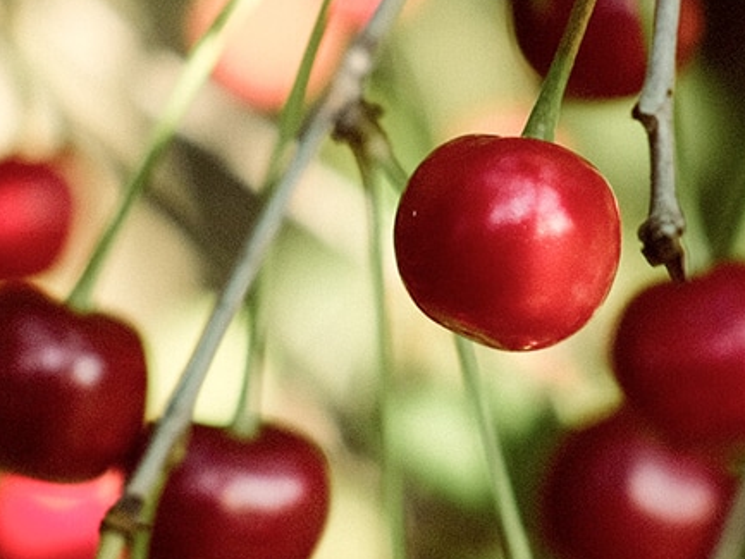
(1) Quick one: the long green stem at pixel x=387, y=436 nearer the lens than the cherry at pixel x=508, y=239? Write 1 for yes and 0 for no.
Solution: 0
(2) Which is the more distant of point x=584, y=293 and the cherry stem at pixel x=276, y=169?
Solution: My answer is the cherry stem at pixel x=276, y=169.
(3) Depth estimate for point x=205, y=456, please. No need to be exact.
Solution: Approximately 19 centimetres.
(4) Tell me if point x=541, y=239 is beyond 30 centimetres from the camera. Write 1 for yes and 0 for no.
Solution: 0
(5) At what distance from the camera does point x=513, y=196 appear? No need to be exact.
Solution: Close to 15 centimetres.
